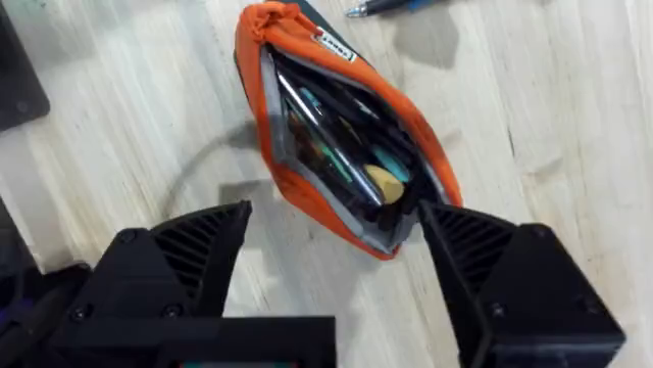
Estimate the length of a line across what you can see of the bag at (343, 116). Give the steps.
Real size ≈ 10.9 cm
Edge pixels: (277, 186), (381, 76)
Size in pixels = √((381 − 277)² + (186 − 76)²) = 151 px
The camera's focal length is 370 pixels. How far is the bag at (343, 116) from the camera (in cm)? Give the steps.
Distance from the camera = focal length × real size ÷ size in pixels = 370 × 10.9 ÷ 151 = 26.7 cm
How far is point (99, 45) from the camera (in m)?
0.31
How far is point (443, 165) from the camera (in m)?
0.26
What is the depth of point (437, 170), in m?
0.26
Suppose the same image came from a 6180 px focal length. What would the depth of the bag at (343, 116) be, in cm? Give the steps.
Distance from the camera = focal length × real size ÷ size in pixels = 6180 × 10.9 ÷ 151 = 446.1 cm
